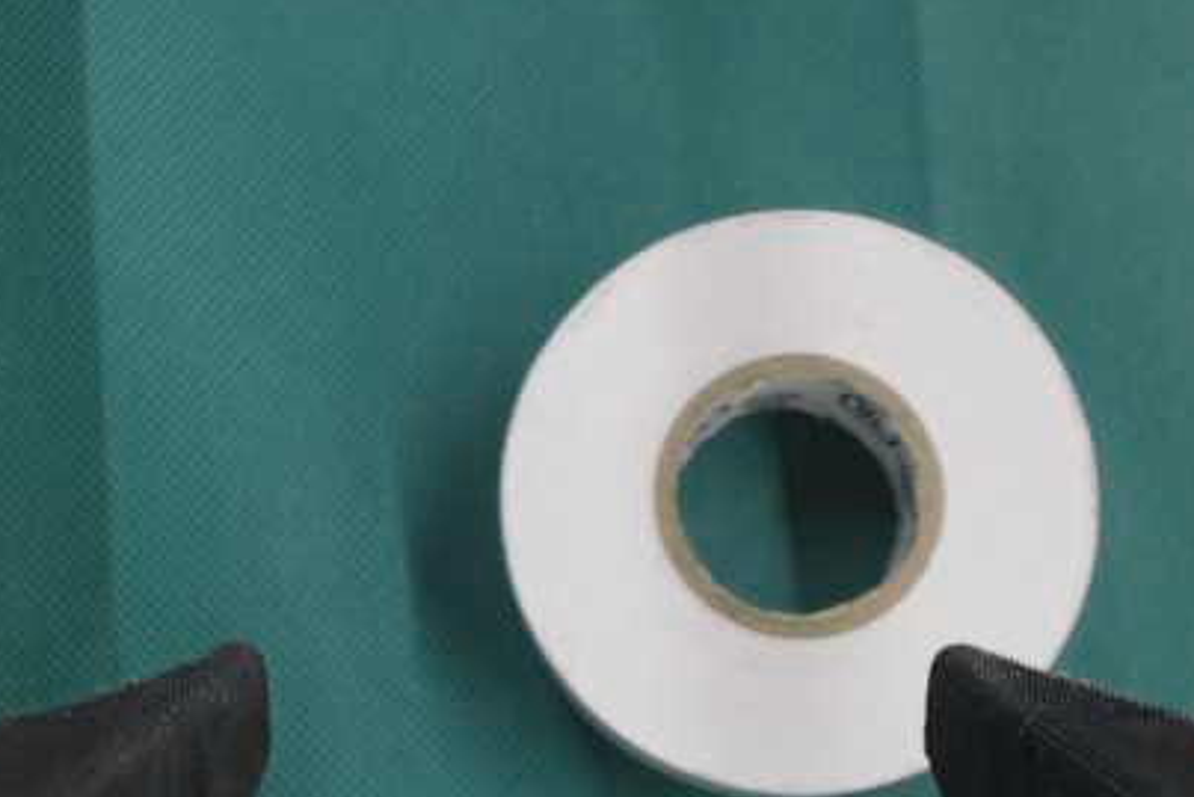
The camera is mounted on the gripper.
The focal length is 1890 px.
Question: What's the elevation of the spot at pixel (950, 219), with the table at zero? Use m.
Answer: 0.000 m

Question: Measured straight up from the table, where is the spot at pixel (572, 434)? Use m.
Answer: 0.017 m

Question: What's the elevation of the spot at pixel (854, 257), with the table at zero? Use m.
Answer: 0.018 m

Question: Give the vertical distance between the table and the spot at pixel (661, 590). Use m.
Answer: 0.017 m

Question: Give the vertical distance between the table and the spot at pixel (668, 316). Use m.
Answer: 0.018 m

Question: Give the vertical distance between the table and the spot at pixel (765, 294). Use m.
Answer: 0.018 m

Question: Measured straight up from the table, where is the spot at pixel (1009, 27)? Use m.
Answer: 0.000 m

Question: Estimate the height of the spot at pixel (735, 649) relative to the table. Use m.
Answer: 0.017 m

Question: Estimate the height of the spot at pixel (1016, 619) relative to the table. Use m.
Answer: 0.018 m

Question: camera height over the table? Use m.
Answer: 0.250 m

